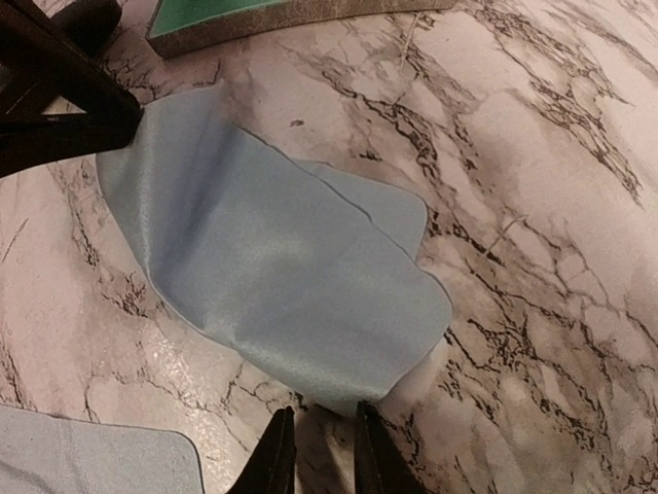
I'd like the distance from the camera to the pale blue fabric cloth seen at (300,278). Close to 11.0 cm.
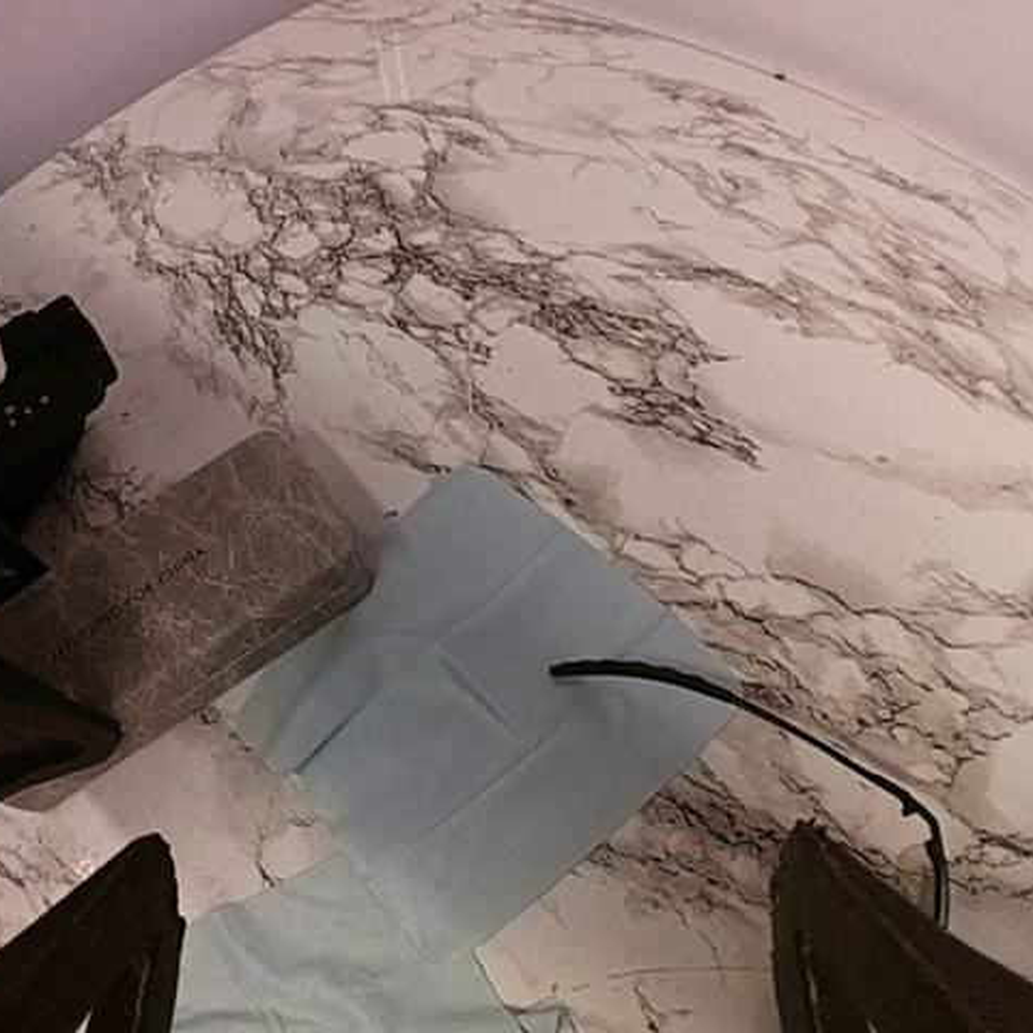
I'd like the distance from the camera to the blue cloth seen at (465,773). Close to 22.8 cm.
